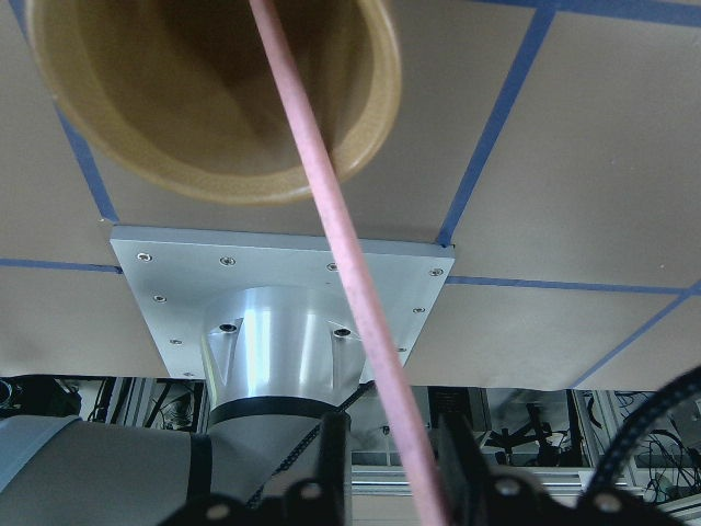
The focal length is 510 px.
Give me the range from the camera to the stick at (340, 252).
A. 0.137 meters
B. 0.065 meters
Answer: A. 0.137 meters
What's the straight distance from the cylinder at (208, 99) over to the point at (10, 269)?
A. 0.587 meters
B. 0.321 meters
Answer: B. 0.321 meters
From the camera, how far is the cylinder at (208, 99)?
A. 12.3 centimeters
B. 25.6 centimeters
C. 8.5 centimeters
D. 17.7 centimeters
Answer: D. 17.7 centimeters
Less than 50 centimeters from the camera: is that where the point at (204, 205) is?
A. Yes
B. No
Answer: A. Yes
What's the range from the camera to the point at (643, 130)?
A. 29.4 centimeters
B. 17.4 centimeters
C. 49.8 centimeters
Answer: A. 29.4 centimeters
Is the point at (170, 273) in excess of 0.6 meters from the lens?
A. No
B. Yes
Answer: A. No
